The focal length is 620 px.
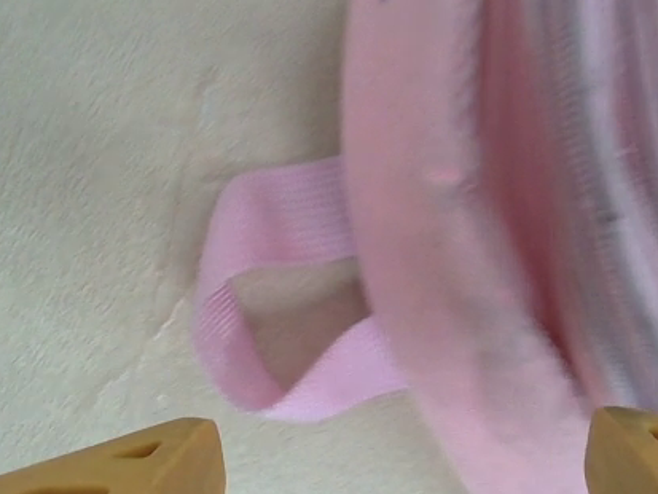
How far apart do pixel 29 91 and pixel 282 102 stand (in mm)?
55

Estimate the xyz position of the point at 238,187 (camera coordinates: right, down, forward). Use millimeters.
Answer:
(-21, -14, 150)

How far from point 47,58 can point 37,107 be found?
0.035 feet

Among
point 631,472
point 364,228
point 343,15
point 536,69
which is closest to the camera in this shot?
point 631,472

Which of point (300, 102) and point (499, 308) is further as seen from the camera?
point (300, 102)

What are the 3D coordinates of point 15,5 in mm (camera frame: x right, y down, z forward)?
(-66, -51, 134)

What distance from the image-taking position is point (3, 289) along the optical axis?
0.138m

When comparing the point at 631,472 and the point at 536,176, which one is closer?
the point at 631,472

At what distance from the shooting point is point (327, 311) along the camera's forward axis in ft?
0.523

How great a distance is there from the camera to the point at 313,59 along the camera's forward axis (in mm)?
154

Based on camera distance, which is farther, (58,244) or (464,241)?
(58,244)

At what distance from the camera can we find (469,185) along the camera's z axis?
11.3 cm

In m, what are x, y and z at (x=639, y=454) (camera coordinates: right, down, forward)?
(0.038, 0.025, 0.073)

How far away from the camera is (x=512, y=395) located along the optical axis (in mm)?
122

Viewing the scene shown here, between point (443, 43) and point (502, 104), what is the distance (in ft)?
0.051

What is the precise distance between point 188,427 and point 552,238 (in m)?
0.071

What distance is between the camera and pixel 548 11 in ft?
0.346

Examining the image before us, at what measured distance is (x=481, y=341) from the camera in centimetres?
12.0

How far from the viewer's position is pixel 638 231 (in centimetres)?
11.1

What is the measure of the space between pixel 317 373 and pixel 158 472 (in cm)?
7.4

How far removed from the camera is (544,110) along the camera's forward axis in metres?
0.108

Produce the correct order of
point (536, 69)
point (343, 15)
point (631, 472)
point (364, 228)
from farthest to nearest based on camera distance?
point (343, 15) > point (364, 228) > point (536, 69) > point (631, 472)

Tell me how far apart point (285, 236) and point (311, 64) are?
0.043m
